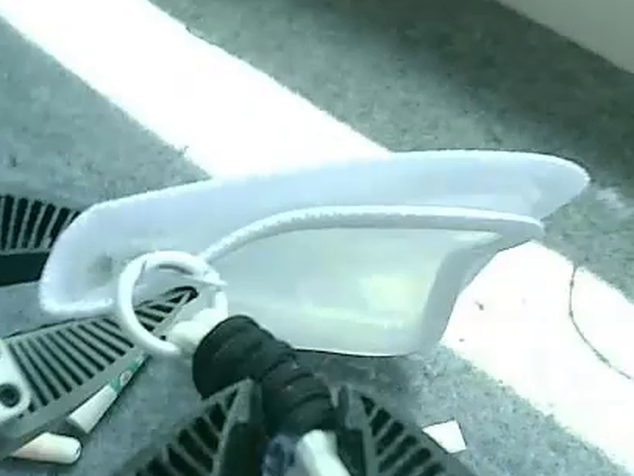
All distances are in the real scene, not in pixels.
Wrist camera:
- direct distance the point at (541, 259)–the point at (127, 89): 28 centimetres
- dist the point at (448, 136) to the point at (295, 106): 10 centimetres
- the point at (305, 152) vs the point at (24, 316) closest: the point at (24, 316)
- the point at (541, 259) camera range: 41 centimetres
